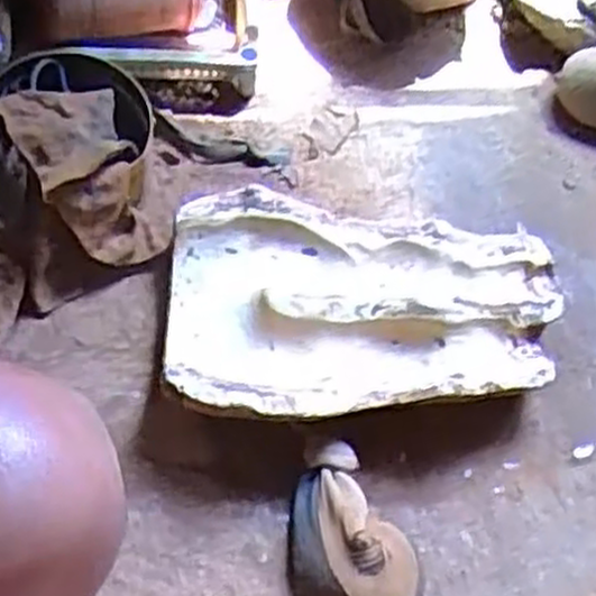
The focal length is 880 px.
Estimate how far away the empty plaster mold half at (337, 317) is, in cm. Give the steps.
Endpoints: (169, 274), (560, 314)
Physical size ≈ 35.9 cm
Size in the image = √((560 - 169)² + (314 - 274)²) = 393 px
Distance from the camera = focal length × physical size / size in the image = 880 × 35.9 / 393 = 80.4 cm
